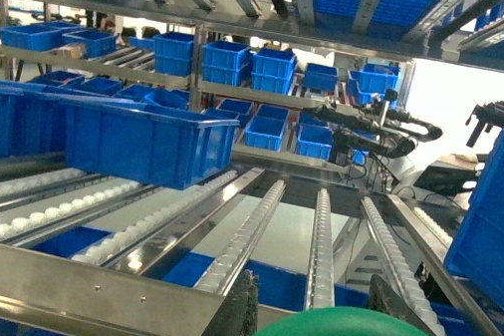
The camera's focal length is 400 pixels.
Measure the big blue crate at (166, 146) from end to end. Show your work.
Real size: about 44.1 cm
Edge pixels: (67, 128), (229, 159)
Size in the image = sqrt((229 - 67)^2 + (159 - 128)^2) = 165 px
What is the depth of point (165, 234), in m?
0.596
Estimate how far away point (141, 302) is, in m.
0.439
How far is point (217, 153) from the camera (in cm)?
109.9
